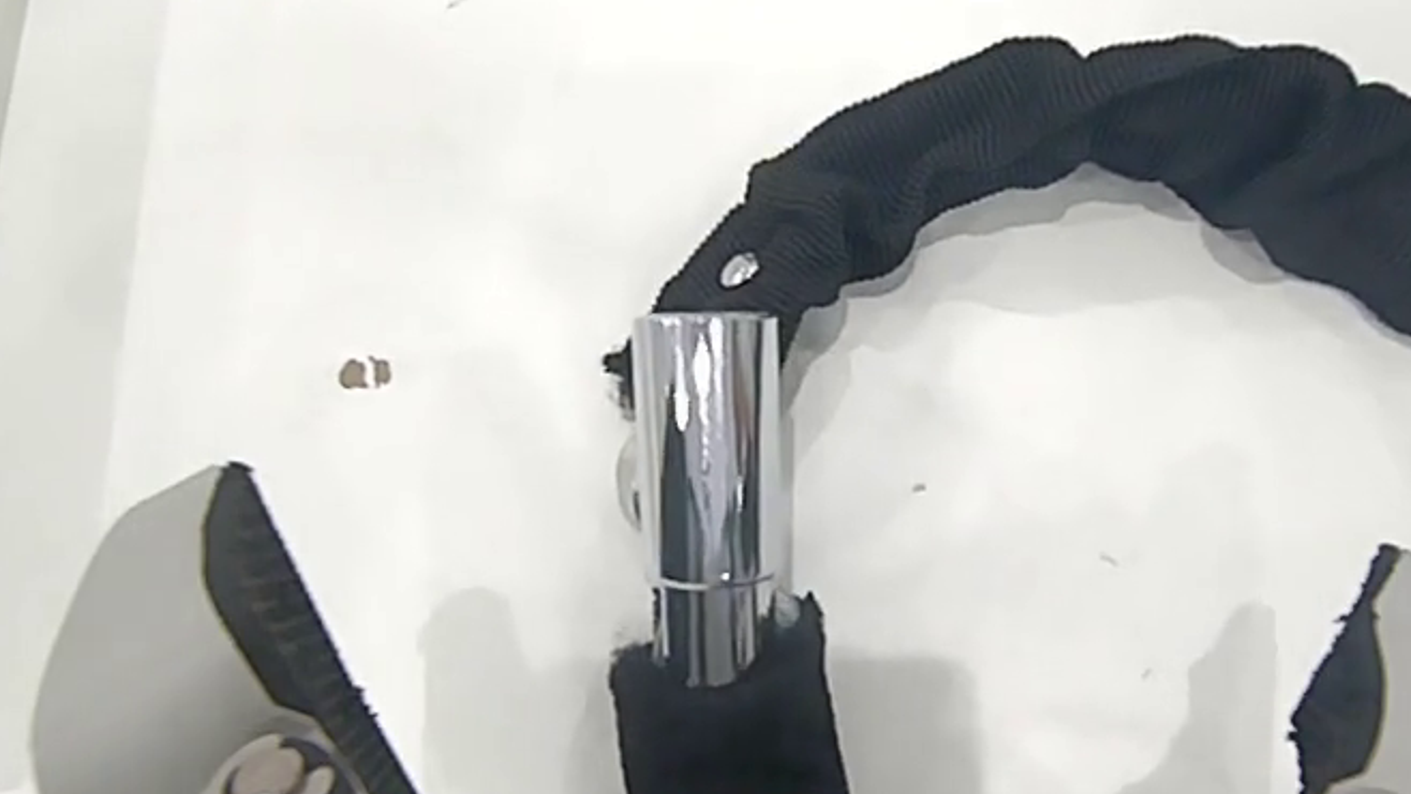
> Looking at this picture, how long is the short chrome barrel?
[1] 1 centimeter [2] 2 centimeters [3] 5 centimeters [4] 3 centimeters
3
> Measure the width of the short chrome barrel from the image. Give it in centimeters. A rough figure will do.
2 centimeters
